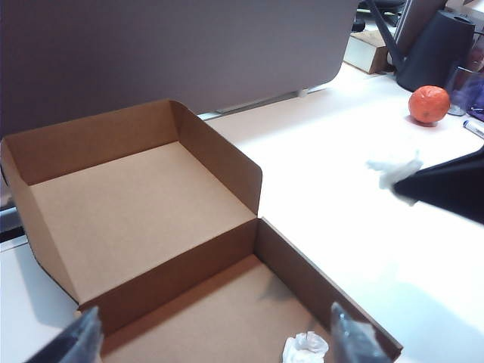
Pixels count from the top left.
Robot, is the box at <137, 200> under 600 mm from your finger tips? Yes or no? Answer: yes
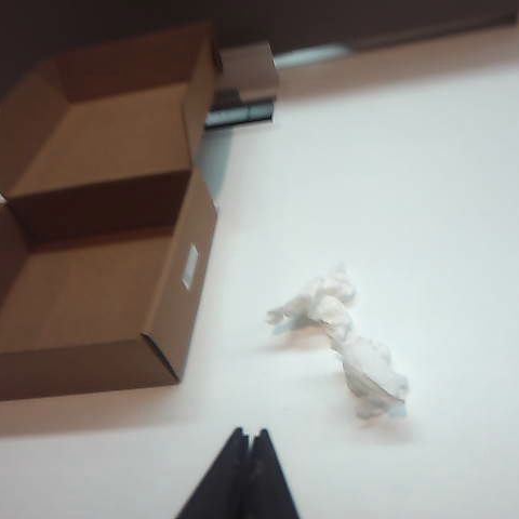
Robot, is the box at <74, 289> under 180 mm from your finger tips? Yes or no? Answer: no
